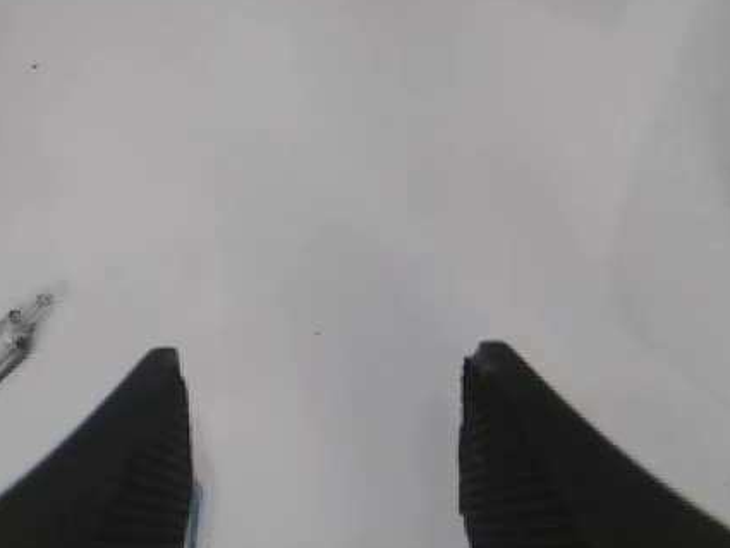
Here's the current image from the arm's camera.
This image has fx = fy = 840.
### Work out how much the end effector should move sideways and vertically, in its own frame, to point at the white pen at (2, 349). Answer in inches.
4.3 in left, 4.0 in down

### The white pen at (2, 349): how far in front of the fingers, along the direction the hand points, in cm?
roughly 15.4 cm

